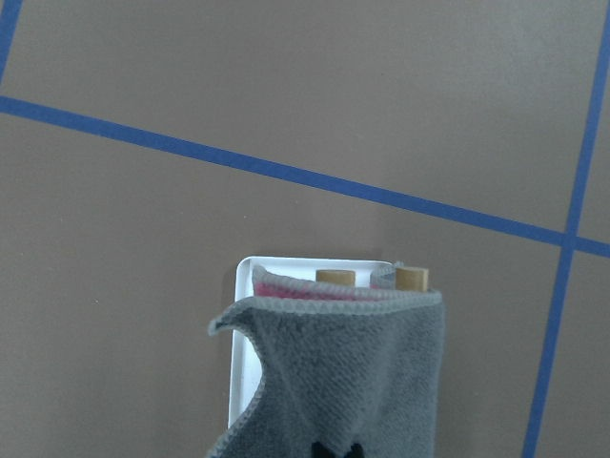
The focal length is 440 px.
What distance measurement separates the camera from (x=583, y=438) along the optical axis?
322 mm

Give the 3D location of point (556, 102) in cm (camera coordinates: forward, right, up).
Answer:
(32.1, 18.2, 9.3)

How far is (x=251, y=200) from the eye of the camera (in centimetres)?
28.7

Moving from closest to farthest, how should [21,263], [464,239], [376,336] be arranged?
[376,336] < [21,263] < [464,239]

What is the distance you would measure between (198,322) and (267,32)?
0.631ft

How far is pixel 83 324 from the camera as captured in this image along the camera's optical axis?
0.886 feet

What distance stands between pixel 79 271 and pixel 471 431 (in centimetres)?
28.1

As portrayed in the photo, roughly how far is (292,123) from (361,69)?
0.200 feet

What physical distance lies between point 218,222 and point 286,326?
6.60 inches

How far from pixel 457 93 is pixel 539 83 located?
0.213ft

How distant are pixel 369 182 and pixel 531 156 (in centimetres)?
12.2

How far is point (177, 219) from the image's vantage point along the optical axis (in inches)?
11.00

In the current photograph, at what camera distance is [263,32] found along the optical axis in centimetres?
28.9

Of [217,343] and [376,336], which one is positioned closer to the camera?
[376,336]

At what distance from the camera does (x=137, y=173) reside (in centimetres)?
27.6

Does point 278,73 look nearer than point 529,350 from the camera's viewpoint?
Yes

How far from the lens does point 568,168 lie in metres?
0.32

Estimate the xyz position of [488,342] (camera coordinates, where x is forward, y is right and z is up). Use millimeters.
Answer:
(311, 128, -77)

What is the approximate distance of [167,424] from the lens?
0.907ft

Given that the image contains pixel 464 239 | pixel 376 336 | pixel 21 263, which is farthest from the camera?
pixel 464 239

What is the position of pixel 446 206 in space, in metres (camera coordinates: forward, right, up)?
(0.307, 0.097, 0.017)

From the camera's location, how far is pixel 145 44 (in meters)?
0.28
